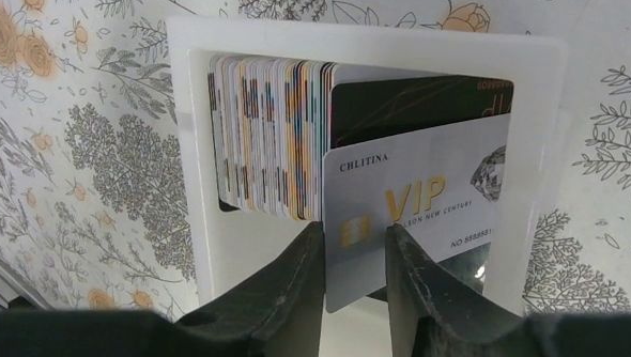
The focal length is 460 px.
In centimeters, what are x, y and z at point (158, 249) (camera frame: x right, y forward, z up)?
(-10.7, 32.9, -4.9)

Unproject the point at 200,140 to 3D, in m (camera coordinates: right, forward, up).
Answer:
(-0.039, 0.163, 0.013)

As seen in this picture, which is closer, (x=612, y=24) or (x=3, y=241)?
(x=612, y=24)

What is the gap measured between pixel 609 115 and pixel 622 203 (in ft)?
0.116

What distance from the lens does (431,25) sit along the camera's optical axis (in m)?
0.184

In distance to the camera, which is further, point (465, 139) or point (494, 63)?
point (465, 139)

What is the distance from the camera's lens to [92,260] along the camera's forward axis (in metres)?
0.378

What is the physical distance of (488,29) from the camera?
17.3 cm

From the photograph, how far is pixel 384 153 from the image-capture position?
0.136 m

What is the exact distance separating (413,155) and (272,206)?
0.052 meters

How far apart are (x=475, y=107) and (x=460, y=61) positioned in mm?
42

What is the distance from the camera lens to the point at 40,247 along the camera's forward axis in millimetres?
412

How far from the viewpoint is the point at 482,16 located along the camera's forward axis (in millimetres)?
173

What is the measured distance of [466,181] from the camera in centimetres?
15.5

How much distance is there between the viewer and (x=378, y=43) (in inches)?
4.69

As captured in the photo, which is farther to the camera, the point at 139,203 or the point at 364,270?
the point at 139,203

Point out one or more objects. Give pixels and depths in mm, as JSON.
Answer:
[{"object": "pale card", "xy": [436, 195], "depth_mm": 151}, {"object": "white box", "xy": [542, 117], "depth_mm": 103}]

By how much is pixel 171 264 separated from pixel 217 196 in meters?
0.174
